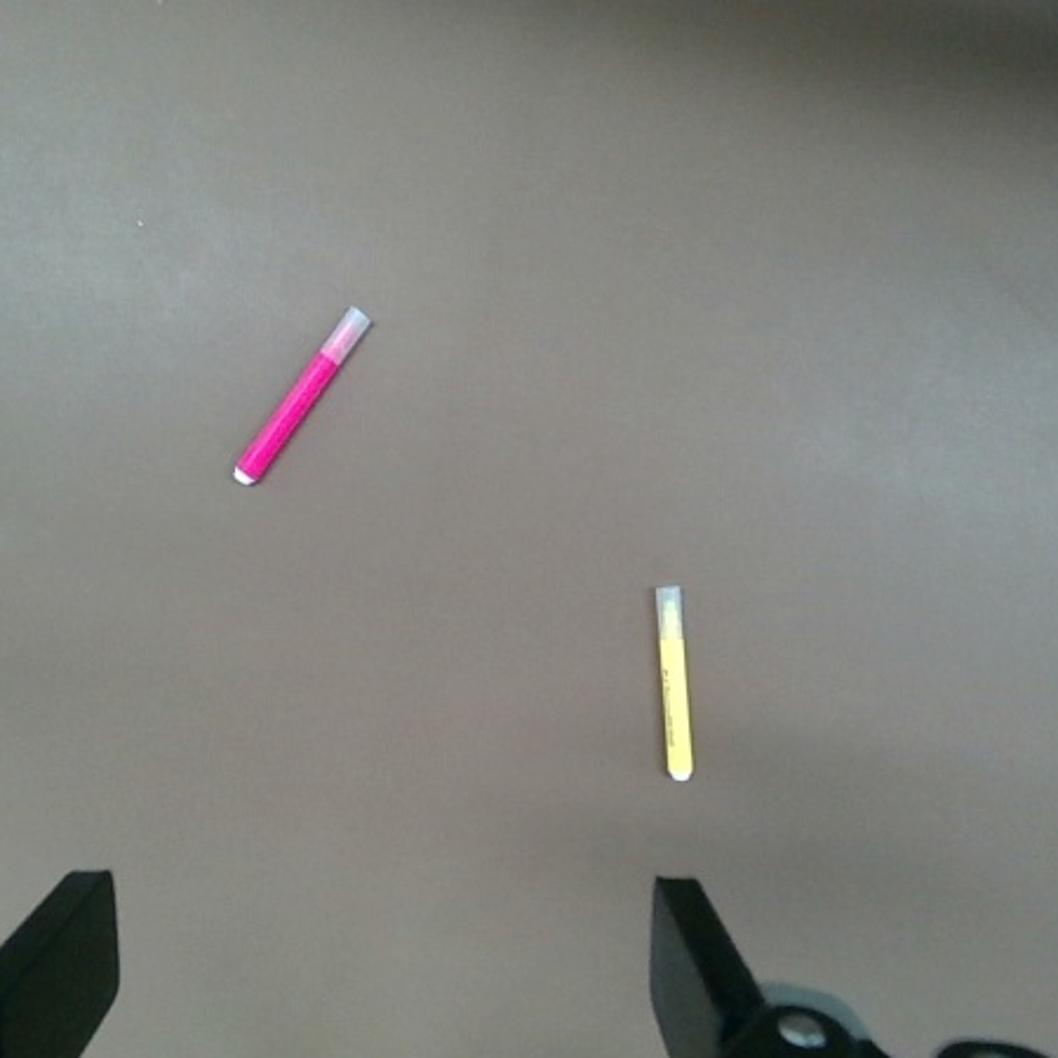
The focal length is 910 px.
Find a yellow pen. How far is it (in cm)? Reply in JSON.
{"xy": [678, 682], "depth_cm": 61.1}
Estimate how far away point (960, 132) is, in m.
0.57
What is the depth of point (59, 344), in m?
0.59
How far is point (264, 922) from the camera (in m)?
0.64
